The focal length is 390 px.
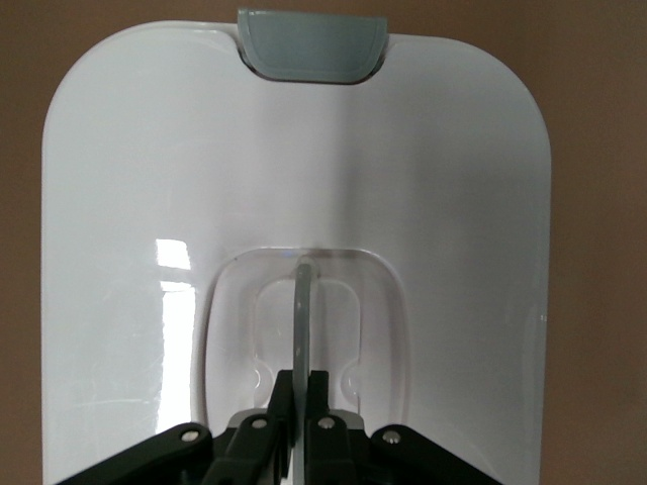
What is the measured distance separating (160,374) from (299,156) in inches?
5.46

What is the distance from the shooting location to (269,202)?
0.21 m

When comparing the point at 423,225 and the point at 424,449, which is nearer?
the point at 424,449

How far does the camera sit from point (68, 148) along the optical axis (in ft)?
0.65

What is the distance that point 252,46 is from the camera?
20.2 cm

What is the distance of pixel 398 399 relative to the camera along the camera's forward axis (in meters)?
0.22

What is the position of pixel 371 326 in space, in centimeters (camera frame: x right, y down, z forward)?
(2.5, 4.4, 21.6)

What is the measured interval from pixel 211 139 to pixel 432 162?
118 millimetres

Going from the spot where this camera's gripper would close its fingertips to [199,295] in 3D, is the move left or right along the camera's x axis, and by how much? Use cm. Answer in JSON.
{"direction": "left", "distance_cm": 5.7}

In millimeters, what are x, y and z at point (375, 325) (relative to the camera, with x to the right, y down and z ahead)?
(27, 43, 216)

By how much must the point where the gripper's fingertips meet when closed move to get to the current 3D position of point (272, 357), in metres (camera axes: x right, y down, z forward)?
(-0.019, -0.003, 0.045)

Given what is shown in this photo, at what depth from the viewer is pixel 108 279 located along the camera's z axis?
20.3 centimetres

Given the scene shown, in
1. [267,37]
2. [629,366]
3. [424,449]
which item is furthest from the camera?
[629,366]

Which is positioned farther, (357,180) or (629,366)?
(629,366)

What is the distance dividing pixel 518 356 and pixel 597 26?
27.6cm

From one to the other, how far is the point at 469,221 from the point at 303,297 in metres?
0.10

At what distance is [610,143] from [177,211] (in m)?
0.34

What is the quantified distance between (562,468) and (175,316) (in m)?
0.39

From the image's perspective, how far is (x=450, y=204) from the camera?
215 millimetres

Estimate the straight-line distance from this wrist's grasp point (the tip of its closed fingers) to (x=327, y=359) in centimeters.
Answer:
5.0

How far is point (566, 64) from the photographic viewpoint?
12.31 inches

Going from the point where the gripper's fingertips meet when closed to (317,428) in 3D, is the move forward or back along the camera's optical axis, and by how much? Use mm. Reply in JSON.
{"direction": "back", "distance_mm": 49}

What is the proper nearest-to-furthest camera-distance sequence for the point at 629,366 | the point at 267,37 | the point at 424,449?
the point at 424,449
the point at 267,37
the point at 629,366

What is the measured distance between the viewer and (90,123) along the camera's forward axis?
0.656 feet

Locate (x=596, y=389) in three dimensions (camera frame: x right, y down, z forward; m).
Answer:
(0.253, 0.134, 0.364)

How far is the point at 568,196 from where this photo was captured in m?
0.32

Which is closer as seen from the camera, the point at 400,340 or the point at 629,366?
the point at 400,340
